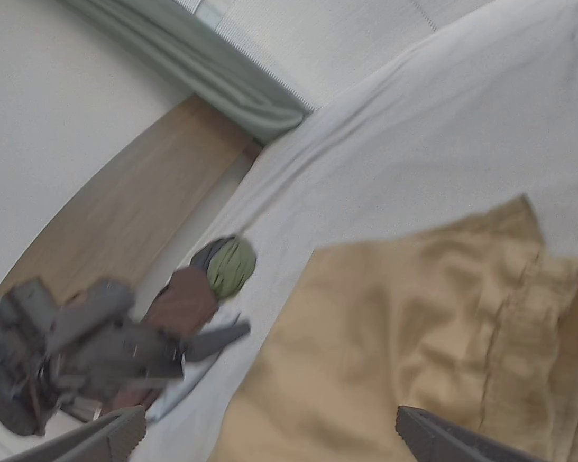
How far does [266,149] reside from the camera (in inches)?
50.66

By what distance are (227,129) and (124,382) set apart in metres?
1.36

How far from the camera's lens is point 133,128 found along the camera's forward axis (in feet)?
3.57

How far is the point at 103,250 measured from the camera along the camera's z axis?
83.6 cm

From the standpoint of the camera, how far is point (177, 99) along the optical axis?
1.28 meters

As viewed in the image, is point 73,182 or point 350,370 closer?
point 350,370

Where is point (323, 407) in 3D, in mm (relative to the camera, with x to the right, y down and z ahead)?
(22, 103, 140)

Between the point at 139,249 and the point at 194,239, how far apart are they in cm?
23.7

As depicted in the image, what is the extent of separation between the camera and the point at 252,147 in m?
1.44

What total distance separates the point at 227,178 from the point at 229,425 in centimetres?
123.4

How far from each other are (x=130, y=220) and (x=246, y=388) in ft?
3.08

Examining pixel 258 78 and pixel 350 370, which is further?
pixel 258 78

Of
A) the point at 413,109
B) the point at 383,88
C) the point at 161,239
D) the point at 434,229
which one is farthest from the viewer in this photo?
the point at 161,239

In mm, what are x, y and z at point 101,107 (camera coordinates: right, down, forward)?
(-808, -573, 1018)

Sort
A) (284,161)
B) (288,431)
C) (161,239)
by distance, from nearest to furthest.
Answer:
(288,431)
(284,161)
(161,239)

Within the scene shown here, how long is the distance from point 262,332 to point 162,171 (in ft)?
3.21

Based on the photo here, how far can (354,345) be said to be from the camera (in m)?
0.16

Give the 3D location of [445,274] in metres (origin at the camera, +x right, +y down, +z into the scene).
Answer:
(0.091, 0.023, 0.147)

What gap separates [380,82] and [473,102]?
0.51m

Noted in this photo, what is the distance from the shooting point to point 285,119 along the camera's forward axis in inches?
48.56

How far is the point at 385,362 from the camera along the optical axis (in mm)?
143

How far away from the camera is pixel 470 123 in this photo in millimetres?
292

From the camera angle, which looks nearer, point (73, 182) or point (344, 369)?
point (344, 369)
